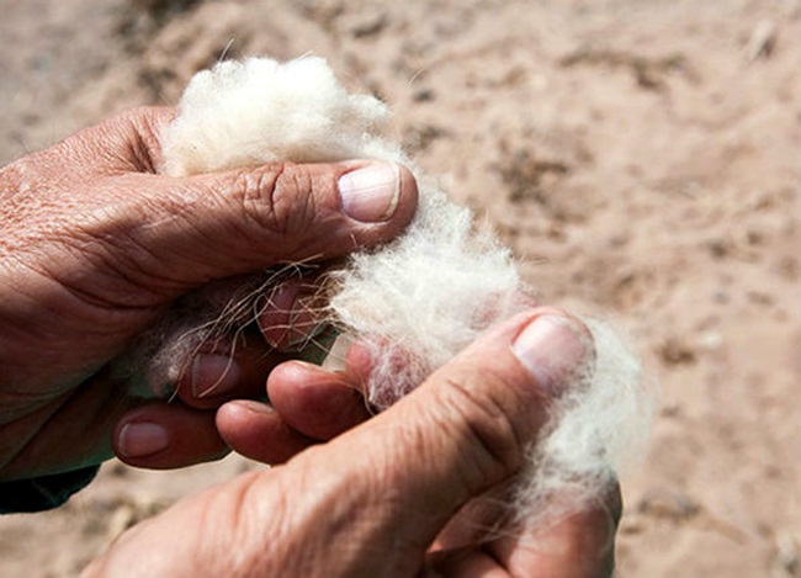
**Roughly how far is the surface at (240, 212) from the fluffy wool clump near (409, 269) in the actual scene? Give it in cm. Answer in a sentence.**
The direct distance between the surface at (240, 212) and the fluffy wool clump near (409, 269) works out to 4.1 centimeters.

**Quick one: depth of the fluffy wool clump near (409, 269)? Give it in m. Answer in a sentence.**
Along the camera's viewing axis, the fluffy wool clump near (409, 269) is 0.317 meters out.

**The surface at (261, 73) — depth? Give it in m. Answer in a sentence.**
Looking through the camera, the surface at (261, 73) is about 0.335 meters away.

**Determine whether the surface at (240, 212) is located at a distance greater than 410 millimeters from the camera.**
no

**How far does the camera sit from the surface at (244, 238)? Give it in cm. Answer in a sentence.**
The estimated depth of the surface at (244, 238) from the camera is 32.1 centimeters.

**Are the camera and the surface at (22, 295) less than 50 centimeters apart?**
yes

